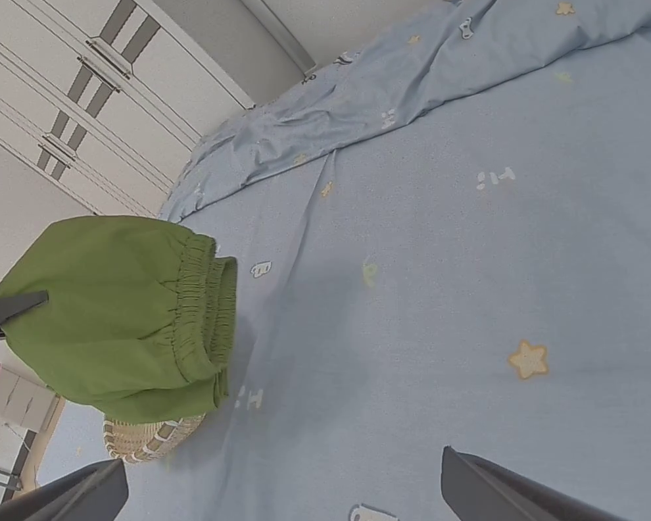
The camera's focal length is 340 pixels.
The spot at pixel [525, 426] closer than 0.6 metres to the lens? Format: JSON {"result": true}
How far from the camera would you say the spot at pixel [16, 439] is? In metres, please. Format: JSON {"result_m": 2.011}
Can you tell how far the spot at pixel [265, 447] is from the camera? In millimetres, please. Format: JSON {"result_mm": 369}
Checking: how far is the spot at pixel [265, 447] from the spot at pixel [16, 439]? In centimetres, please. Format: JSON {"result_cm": 339.1}
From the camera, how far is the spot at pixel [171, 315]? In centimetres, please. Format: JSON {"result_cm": 31.9}
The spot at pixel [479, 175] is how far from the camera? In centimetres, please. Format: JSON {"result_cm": 43.7}
